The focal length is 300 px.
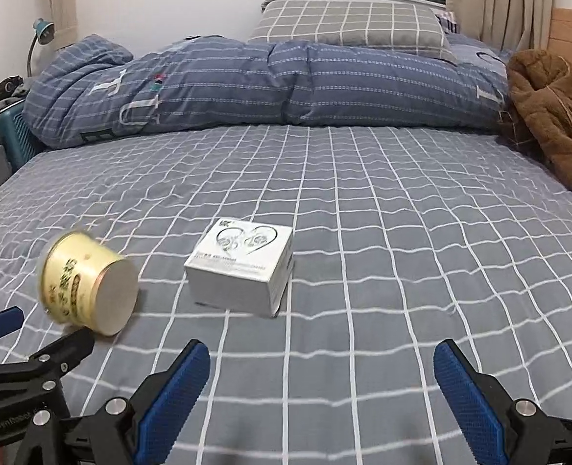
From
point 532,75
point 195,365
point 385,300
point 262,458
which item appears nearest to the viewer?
point 195,365

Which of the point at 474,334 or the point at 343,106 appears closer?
the point at 474,334

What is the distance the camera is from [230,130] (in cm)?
70.8

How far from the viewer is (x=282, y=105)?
2.288ft

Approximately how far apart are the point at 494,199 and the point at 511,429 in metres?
0.41

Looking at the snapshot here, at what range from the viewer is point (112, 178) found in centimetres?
52.7

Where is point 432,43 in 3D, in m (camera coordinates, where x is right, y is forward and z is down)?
(0.378, 0.646, -0.541)

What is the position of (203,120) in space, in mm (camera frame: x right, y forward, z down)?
(-219, 730, -291)

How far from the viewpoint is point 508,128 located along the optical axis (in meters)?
0.61

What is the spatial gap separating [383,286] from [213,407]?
6.66 inches

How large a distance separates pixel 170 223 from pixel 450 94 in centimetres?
72.1

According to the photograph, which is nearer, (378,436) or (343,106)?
(378,436)

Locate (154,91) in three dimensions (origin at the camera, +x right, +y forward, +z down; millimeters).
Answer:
(-360, 698, -382)

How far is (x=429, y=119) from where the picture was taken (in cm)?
69.7

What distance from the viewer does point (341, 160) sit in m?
0.51

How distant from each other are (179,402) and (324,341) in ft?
0.46

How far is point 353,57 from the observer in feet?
2.11

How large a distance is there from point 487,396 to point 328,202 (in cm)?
32.3

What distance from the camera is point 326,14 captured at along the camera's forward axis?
789mm

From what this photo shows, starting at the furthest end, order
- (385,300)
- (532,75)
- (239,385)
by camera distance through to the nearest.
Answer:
(532,75) → (385,300) → (239,385)

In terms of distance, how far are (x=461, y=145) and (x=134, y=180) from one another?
2.335 feet

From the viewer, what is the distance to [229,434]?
0.15 m

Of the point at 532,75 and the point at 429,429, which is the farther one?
the point at 532,75
